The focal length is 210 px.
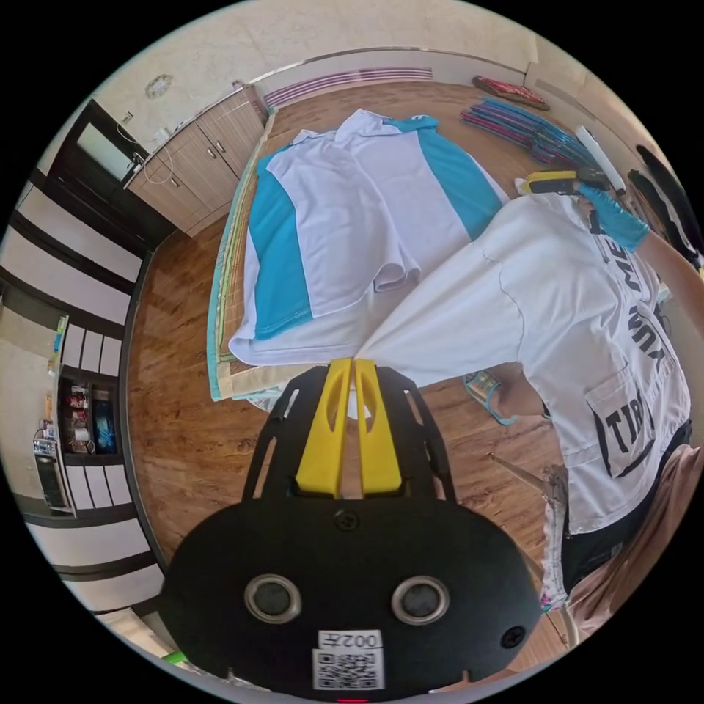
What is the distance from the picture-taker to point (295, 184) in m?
0.364

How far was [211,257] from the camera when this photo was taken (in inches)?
46.26

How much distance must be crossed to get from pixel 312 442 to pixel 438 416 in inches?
29.61

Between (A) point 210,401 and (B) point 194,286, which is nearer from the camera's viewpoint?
(A) point 210,401

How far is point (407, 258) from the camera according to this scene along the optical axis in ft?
0.745

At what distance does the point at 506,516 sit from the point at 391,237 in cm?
106.9

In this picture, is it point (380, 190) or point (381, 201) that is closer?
point (381, 201)

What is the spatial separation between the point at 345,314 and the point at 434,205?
0.823ft

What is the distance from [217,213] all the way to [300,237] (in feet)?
5.573

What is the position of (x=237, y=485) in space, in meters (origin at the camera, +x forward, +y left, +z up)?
(0.835, 0.600, -0.655)

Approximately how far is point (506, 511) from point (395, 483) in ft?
3.312

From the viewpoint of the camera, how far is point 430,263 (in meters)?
0.257

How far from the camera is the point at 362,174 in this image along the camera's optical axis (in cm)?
29.5

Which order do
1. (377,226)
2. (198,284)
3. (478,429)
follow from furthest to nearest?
(198,284)
(478,429)
(377,226)

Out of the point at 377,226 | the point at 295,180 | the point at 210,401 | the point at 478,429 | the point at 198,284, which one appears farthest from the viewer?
the point at 198,284

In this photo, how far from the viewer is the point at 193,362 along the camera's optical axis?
102.5 cm

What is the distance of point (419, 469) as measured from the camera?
6.3 cm

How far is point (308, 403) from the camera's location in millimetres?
88

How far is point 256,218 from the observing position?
360 millimetres

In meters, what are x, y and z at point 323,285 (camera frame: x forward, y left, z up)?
(0.285, 0.046, 0.103)

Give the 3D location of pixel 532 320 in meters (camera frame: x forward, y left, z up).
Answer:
(0.209, -0.232, 0.048)

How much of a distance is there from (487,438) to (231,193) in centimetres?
217.6
